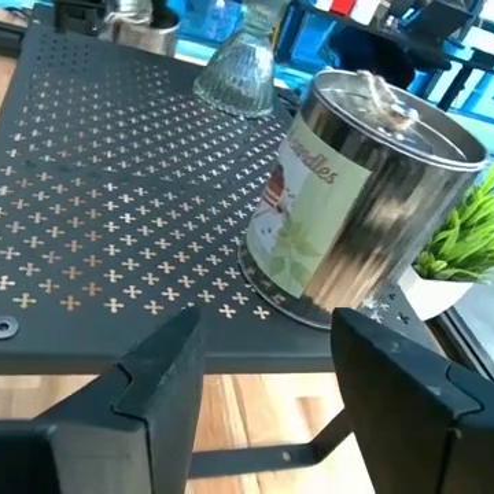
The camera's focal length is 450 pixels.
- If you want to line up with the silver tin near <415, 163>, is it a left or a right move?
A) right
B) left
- A
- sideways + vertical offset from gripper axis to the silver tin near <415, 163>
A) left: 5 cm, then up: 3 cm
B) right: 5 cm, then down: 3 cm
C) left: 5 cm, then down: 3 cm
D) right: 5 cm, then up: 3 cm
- D
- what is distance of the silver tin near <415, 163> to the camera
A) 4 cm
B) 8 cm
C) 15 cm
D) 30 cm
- C
